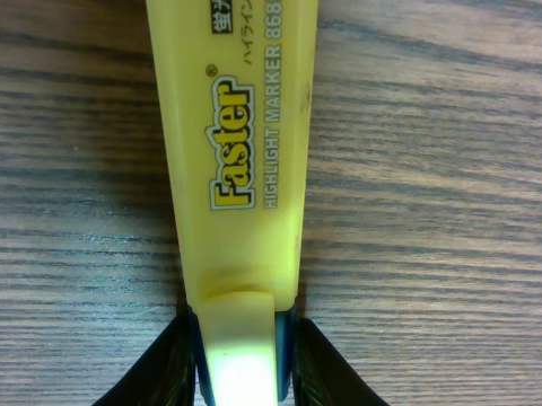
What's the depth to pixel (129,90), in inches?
Maybe 2.6 in.

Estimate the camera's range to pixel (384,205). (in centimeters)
Maybe 8.8 cm.

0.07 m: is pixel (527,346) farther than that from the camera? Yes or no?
Yes.

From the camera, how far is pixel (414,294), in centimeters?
10.3 cm or so.

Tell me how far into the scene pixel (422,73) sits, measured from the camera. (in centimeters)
Around 7.4 cm.

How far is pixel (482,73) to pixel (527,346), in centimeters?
Looks like 9.4 cm.

